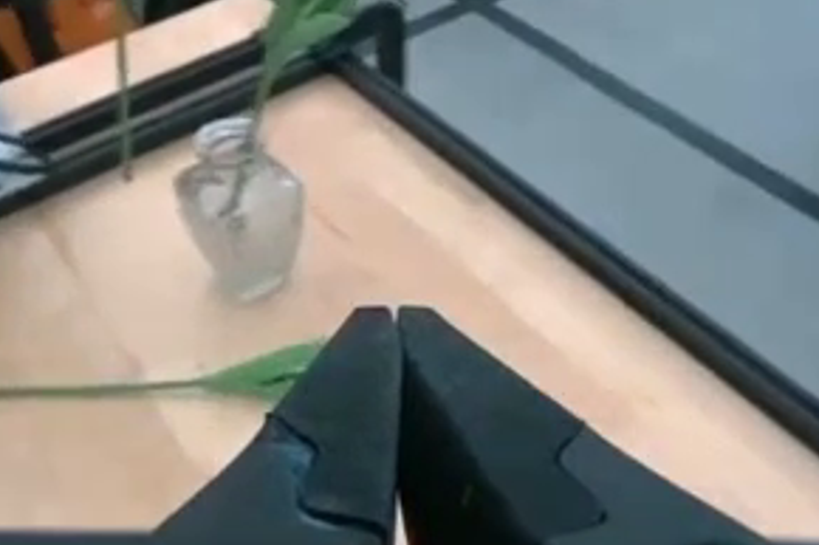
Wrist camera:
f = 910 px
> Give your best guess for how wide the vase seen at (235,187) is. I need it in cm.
8.1
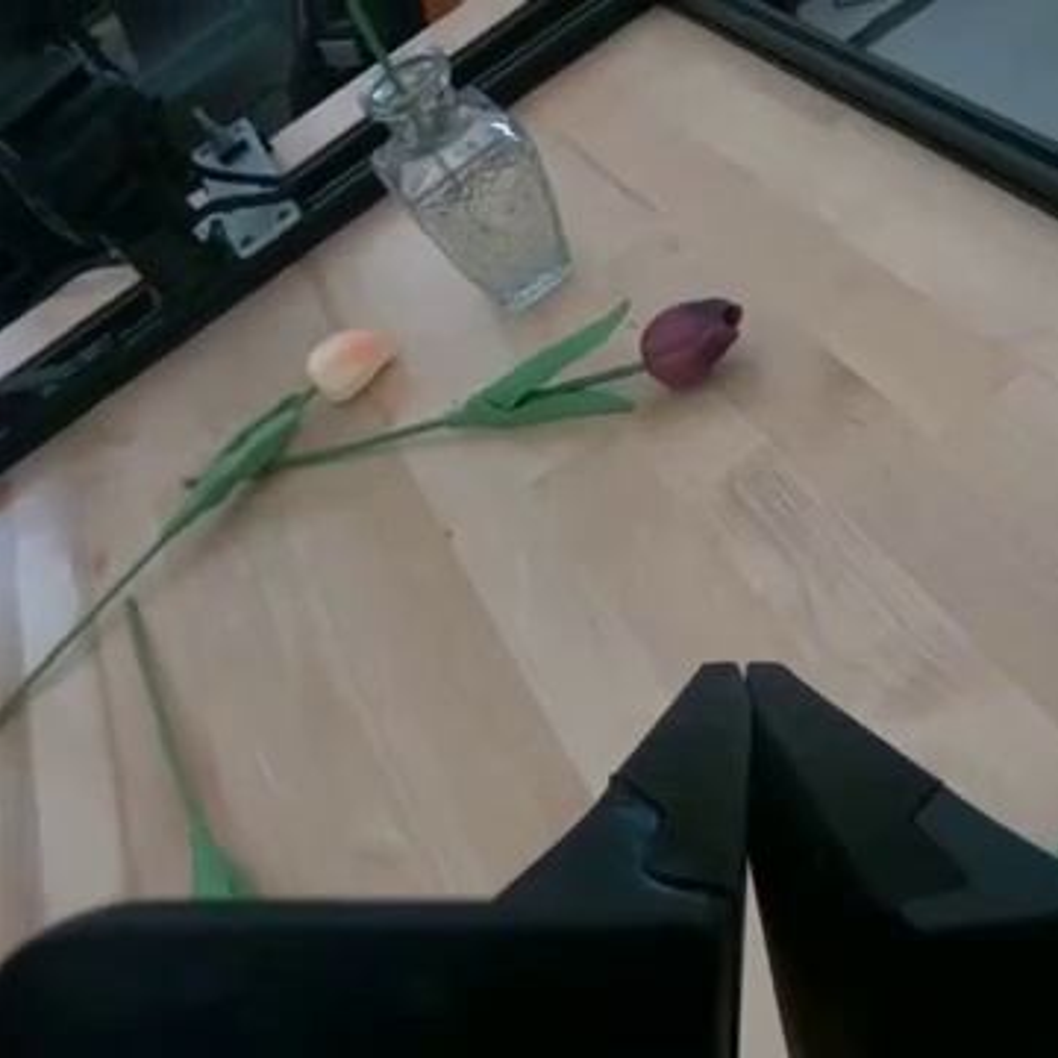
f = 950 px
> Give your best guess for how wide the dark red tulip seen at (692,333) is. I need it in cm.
4.4
